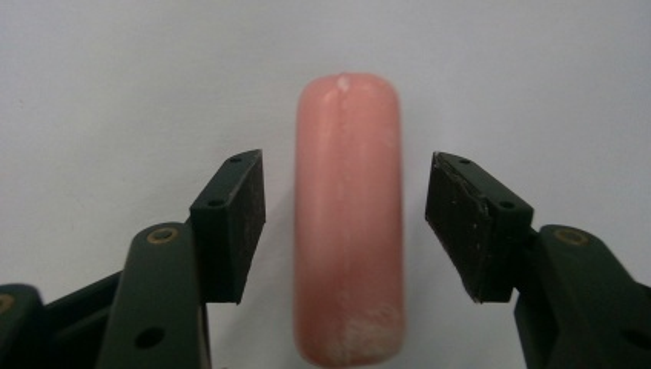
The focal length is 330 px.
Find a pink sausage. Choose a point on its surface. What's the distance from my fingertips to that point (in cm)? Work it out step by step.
Where the fingertips would meet: pixel (355, 190), depth ~ 11.2 cm
Pink sausage: pixel (349, 223), depth ~ 8.2 cm
Forward = object depth - fingertip depth = 8.2 - 11.2 = -3.0 cm
Right of the fingertips ~ -0.4 cm
Down from the fingertips ~ 0.8 cm
Straight-line distance = sqrt(forward**2 + right**2 + down**2) = sqrt((-3.0)**2 + (-0.4)**2 + 0.8**2) = 3.1 cm
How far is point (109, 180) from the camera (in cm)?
13.5
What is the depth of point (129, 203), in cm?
13.4
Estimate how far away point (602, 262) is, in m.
0.06
